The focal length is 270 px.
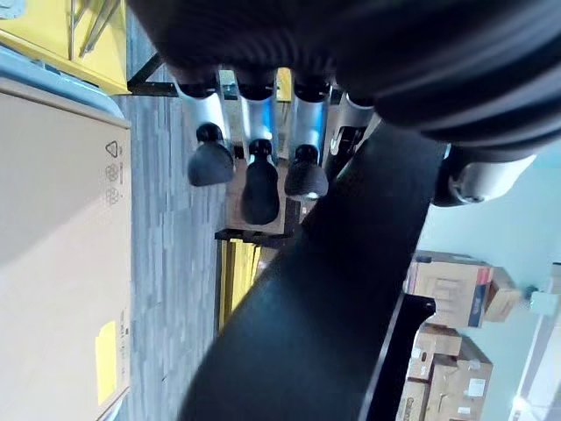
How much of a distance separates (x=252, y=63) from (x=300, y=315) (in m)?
0.07

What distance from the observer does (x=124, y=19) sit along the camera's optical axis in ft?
2.30

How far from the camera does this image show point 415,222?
8.1cm

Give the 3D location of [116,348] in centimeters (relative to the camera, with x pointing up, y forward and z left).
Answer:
(-17.2, 37.9, 23.7)

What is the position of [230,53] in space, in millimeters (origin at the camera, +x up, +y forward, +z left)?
(46, 73, 15)

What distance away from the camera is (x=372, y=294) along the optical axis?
0.228 feet

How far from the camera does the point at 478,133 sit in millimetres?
61

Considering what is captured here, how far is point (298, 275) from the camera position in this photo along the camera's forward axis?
75mm

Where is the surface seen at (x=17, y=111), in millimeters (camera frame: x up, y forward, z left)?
(98, 229, 230)

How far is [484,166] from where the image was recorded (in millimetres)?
81

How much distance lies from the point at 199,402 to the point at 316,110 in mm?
100

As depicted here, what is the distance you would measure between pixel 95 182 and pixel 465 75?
37.1 centimetres

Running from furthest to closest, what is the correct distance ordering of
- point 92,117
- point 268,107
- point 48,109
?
point 92,117 → point 48,109 → point 268,107

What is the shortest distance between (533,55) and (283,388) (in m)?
0.08

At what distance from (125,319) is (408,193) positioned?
430 millimetres

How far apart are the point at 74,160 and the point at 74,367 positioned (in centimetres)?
23.5

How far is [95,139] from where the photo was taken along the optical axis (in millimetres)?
313

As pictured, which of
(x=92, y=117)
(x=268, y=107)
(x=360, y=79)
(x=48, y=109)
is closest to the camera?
(x=360, y=79)

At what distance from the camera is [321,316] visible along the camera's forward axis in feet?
0.23

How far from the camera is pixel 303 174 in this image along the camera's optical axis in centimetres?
10.7

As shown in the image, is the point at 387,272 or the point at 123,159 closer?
the point at 387,272

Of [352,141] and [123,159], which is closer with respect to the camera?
[352,141]

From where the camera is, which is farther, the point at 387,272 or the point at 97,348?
the point at 97,348
